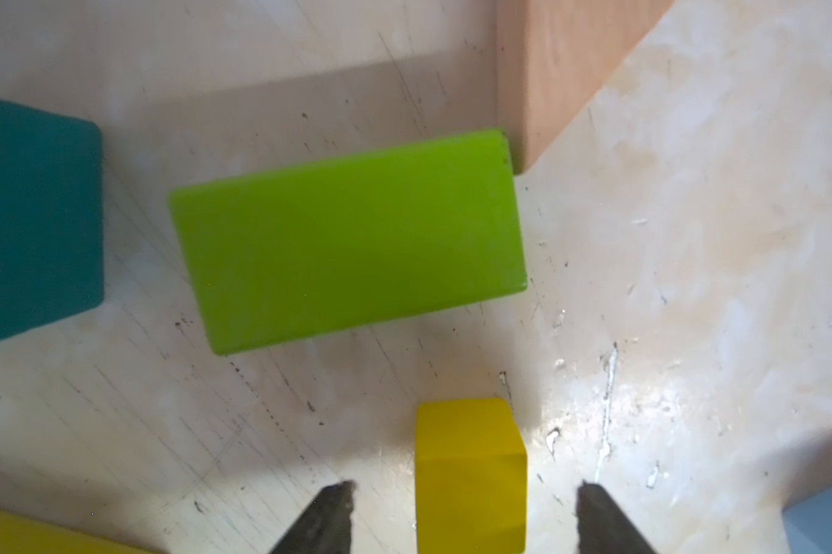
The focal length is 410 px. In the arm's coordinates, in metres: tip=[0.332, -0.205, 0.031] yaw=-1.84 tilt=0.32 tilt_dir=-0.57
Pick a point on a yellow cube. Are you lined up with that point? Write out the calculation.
Yellow cube: at (470, 448)
Where the gripper would land: (456, 509)
Gap right in the picture ≈ 0.003 m
Gap up in the picture ≈ 0.014 m
Picture right, in the arm's axes = (cos(yaw), sin(yaw)) = (cos(-1.84), sin(-1.84)) = (-0.266, -0.964)
Picture up, in the arm's axes = (-sin(yaw), cos(yaw)) = (0.964, -0.266)
Move = gap right · picture right + gap up · picture up = 0.003 · (-0.266, -0.964) + 0.014 · (0.964, -0.266) = (0.013, -0.007) m
Goal = tip + move = (0.332, -0.205) + (0.013, -0.007) = (0.345, -0.212) m
Distance to move = √(0.013² + (-0.007)²) = 0.015 m
Lined up (within 0.02 m)? 0.015 < 0.02, so yes
